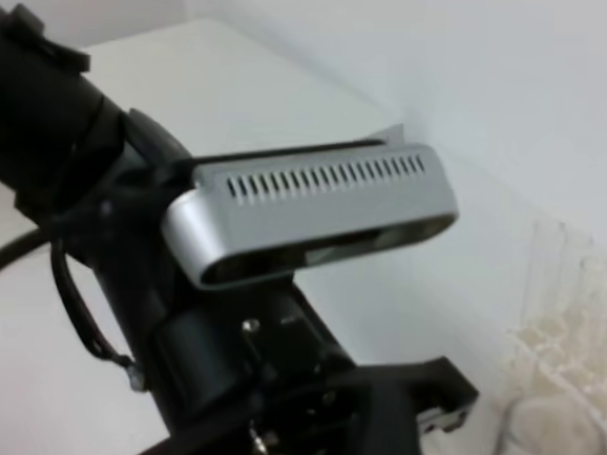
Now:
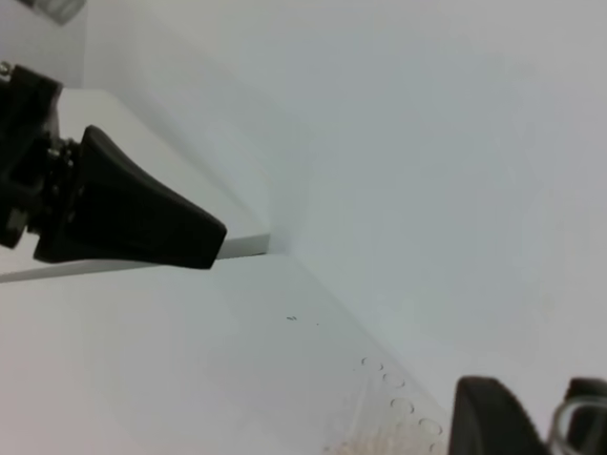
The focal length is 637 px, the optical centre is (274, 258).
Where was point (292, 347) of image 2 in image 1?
[451, 235]
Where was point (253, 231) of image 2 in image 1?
[387, 124]
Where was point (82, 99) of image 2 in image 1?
[190, 31]
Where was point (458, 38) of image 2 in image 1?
out of view
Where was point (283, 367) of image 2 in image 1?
[443, 257]
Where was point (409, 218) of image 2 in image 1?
[568, 60]
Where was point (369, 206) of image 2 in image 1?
[516, 59]
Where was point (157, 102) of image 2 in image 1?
[263, 14]
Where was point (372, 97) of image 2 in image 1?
out of view
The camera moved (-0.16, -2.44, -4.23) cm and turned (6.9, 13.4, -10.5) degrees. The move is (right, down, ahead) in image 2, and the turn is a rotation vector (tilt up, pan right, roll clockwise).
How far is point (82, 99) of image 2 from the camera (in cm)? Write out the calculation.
Match in image 1: (190, 31)
Lens distortion: small
Without the rotation = (190, 31) rotated by (-6.9, -13.4, 10.5) degrees = (75, 80)
Disparity in y = 80 − 99 = -19 px
Pixels from centre = 80 − 258 = -178 px
Depth = (focal length × move down − pixels from centre × move ahead) ÷ disparity = (637 × (-2.44) − (-178) × (-4.23)) ÷ (-19) = (-1554.28 − 752.94) ÷ (-19) = -2307.22 ÷ (-19) = 121.4 cm
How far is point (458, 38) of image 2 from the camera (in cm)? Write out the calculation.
Match in image 1: out of view, so can't triangulate
Depth ≈ 61.6 cm
